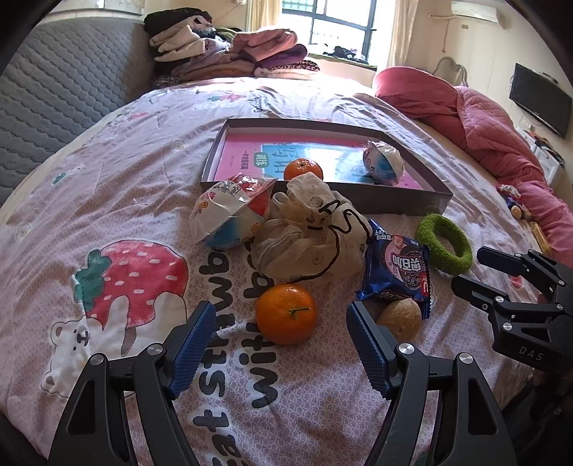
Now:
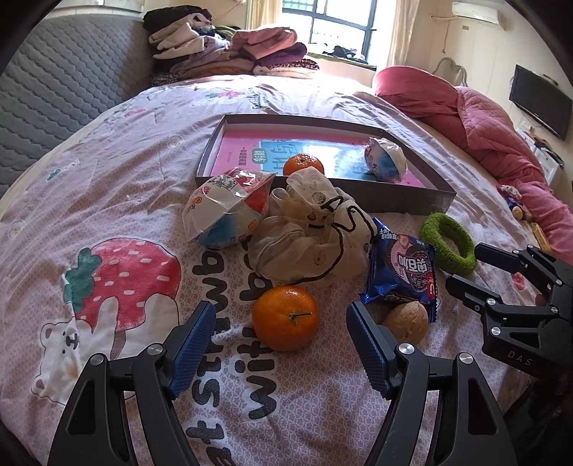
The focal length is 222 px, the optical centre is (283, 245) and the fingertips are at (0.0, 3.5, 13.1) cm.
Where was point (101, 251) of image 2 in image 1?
[110, 252]
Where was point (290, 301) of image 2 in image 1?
[289, 298]
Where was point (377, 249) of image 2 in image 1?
[373, 249]
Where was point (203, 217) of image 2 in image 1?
[209, 221]
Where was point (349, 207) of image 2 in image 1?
[345, 210]
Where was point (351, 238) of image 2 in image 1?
[347, 240]
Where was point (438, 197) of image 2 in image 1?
[434, 198]
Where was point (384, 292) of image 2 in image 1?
[378, 289]
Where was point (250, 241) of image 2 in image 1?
[253, 242]
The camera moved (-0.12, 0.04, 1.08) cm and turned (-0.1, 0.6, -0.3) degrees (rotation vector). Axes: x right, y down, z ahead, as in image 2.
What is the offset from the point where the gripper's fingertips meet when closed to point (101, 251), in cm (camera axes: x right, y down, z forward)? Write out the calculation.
Match in image 1: (110, 252)
Lens distortion: too large to triangulate
Estimated depth ≈ 14.2 cm
Right of the camera ≈ -15.5 cm
Down from the camera ≈ 0.5 cm
From the fingertips = (right, down, depth) − fingertips = (-15.5, 0.5, 14.2) − (0.0, 3.5, 13.1) = (-15.5, -3.0, 1.1) cm
Between the fingers? no
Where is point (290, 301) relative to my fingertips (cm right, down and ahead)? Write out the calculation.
Match in image 1: (289, 298)
Lens distortion: small
With the camera's turn undone = (289, 298) rotated by (0.1, -0.6, 0.3) degrees = (286, 298)
Disparity in x = 286 − 290 = -4 px, too small to triangulate
Estimated depth ≈ 11.6 cm
Right of the camera = (x − centre x) × depth / focal length = (290 − 283) × 11.6 / 222 = 0.4 cm
Down from the camera = (y − centre y) × depth / focal length = (301 − 245) × 11.6 / 222 = 2.9 cm
From the fingertips = (right, down, depth) − fingertips = (0.4, 2.9, 11.6) − (0.0, 3.5, 13.1) = (0.4, -0.6, -1.5) cm
Between the fingers? yes
